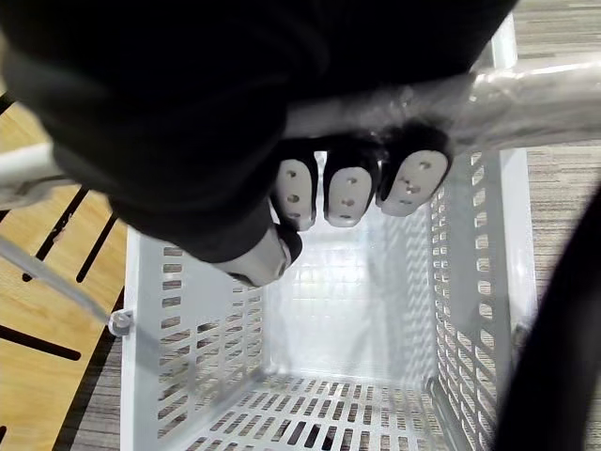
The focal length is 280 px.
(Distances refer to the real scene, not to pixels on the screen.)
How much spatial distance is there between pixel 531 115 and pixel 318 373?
338mm

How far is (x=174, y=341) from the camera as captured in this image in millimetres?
237

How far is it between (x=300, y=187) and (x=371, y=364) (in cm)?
30.3

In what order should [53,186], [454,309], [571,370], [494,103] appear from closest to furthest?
[494,103], [53,186], [571,370], [454,309]

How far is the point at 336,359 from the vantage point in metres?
0.34

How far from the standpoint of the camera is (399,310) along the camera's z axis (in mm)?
330

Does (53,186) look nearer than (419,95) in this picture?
No

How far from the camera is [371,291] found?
1.119ft

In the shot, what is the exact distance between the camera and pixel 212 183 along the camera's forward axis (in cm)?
5.4

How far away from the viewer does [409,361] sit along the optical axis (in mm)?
317

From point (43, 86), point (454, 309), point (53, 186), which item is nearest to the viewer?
point (43, 86)

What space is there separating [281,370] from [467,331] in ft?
0.75

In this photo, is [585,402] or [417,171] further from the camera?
[585,402]

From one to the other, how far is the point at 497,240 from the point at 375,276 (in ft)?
0.68

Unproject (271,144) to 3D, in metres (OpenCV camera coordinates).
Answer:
(-0.004, -0.019, 0.059)

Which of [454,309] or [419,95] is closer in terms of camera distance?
[419,95]

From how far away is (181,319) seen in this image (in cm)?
24.5

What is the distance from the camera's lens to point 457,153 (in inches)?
2.99

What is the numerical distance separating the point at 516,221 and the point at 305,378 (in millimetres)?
277

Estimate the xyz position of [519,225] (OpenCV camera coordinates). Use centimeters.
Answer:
(10.3, -0.5, 13.0)

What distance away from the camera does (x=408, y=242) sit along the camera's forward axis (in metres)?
0.33

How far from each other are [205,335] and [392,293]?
0.695ft

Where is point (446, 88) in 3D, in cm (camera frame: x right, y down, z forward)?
(3.4, -3.3, 6.3)
